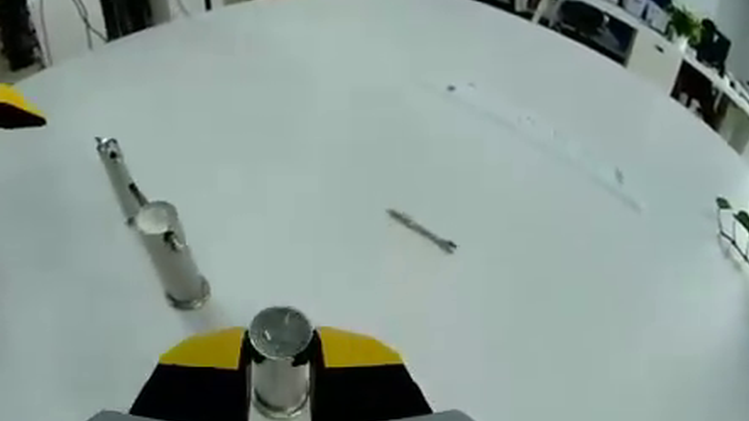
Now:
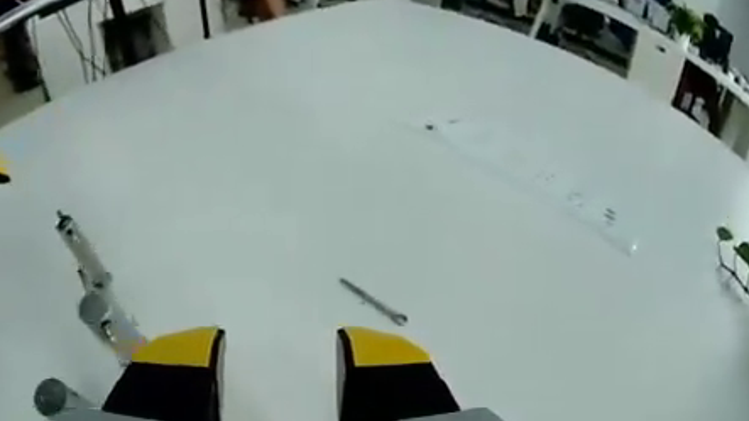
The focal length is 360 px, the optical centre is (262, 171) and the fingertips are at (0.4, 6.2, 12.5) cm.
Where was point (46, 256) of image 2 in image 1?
[69, 198]
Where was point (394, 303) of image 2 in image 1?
[439, 232]
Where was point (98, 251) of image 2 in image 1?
[134, 180]
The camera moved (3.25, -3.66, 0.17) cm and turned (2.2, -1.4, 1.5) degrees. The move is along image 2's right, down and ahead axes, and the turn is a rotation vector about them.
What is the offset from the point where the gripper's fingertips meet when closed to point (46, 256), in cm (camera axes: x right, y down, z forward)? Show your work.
In image 1: (69, 198)
Lens distortion: too large to triangulate
Depth ≈ 26.0 cm
Right of the camera ≈ -18.4 cm
Down from the camera ≈ 7.2 cm
Offset = (right, down, depth) − fingertips = (-18.4, 7.2, 26.0) − (0.4, 6.2, 12.5) = (-18.8, 1.0, 13.5) cm
Would the fingertips close on that exact spot? no
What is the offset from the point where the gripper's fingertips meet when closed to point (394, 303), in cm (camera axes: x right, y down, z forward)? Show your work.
In image 1: (439, 232)
Lens distortion: too large to triangulate
Depth ≈ 20.6 cm
Right of the camera ≈ 8.4 cm
Down from the camera ≈ 8.4 cm
Offset = (right, down, depth) − fingertips = (8.4, 8.4, 20.6) − (0.4, 6.2, 12.5) = (8.0, 2.2, 8.1) cm
Would the fingertips close on that exact spot? no
